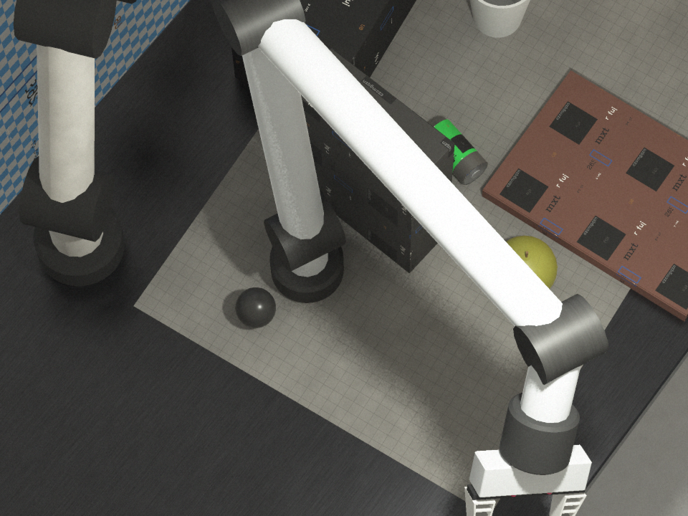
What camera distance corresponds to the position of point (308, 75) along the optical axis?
1.889m

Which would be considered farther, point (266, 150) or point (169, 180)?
point (169, 180)

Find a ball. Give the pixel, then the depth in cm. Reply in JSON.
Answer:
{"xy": [255, 307], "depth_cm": 222.4}

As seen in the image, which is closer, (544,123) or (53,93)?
(53,93)

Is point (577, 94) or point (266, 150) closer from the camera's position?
point (266, 150)

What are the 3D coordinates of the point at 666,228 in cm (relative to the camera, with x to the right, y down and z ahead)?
(31.9, -2.9, 227.7)

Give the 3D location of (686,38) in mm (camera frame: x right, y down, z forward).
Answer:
(353, -227, 2377)

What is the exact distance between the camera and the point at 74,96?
205.6 centimetres

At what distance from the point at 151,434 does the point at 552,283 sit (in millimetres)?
415

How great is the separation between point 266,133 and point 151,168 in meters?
0.326

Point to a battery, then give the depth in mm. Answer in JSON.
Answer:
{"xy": [464, 155], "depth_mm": 2291}

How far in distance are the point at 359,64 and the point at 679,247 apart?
0.366 m

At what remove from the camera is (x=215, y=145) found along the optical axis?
7.661 ft

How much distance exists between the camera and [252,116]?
2348 millimetres

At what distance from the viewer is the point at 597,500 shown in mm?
2907

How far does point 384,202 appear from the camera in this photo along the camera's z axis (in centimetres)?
217.3

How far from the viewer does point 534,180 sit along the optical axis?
2.299 metres

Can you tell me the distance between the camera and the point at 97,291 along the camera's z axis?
227.5cm

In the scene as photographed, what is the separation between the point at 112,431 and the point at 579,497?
0.481 meters
